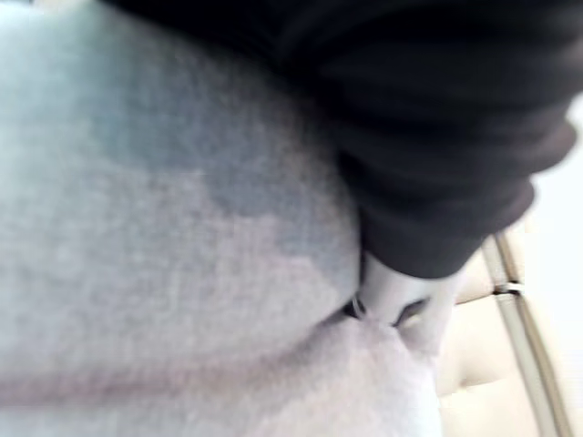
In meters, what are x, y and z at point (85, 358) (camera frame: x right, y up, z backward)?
(-0.048, -0.030, -0.062)

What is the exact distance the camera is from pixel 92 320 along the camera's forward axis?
0.093m

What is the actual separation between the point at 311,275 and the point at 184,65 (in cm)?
6.5

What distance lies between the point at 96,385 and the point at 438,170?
0.305 feet

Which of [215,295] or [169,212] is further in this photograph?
[215,295]

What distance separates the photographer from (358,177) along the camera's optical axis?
0.075 meters

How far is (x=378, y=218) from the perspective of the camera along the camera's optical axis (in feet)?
0.247

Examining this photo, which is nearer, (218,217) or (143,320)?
(218,217)

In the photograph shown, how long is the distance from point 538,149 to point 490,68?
0.091 feet

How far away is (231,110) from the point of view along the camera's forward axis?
0.072 meters

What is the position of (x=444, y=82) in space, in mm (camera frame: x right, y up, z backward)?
(41, 41, -78)

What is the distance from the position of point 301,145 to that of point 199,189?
32mm

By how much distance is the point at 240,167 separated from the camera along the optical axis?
7.7 cm

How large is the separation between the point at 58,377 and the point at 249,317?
4.4cm

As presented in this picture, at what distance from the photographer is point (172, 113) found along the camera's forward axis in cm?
6.5

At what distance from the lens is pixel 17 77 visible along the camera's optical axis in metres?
0.055

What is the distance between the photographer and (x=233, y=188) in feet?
0.253

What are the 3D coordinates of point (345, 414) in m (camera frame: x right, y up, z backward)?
(0.016, -0.062, -0.091)

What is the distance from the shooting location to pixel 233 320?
96 mm

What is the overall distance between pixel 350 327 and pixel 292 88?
0.081m
